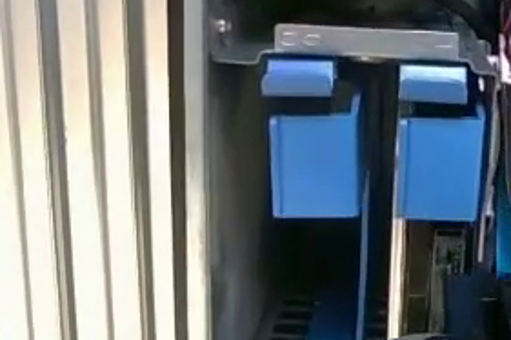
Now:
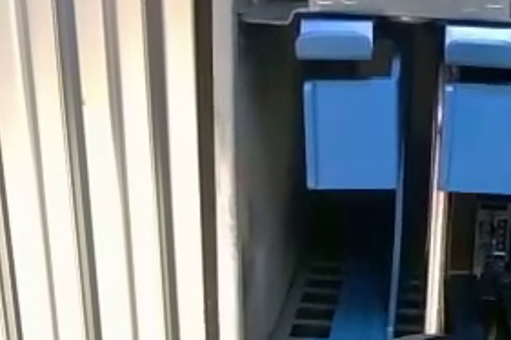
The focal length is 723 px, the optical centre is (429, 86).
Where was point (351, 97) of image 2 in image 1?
[314, 131]
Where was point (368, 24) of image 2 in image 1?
[329, 64]
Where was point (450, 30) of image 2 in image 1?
[404, 68]
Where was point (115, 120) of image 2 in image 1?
[97, 157]
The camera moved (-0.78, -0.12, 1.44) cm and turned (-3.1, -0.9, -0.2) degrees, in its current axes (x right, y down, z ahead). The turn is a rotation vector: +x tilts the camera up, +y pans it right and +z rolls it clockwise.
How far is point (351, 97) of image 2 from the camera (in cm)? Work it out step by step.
In image 1: (314, 131)
Lens distortion: small
Without the rotation = (314, 131) rotated by (3.1, 0.9, 0.2) degrees = (326, 91)
Parallax in x = 326 - 351 = -25 px
Pixels from centre = 326 - 429 = -103 px
Depth = (focal length × move right - pixels from centre × move ahead) / parallax = (723 × (-0.78) - (-103) × 1.44) / (-25) = (-563.94 - (-148.32)) / (-25) = -415.62 / (-25) = 16.6 cm
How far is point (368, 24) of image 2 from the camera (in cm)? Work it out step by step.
In image 1: (329, 64)
Lens distortion: small
Without the rotation = (329, 64) rotated by (3.1, 0.9, 0.2) degrees = (340, 24)
Parallax in x = 340 - 368 = -28 px
Pixels from centre = 340 - 429 = -89 px
Depth = (focal length × move right - pixels from centre × move ahead) / parallax = (723 × (-0.78) - (-89) × 1.44) / (-28) = (-563.94 - (-128.16)) / (-28) = -435.78 / (-28) = 15.6 cm
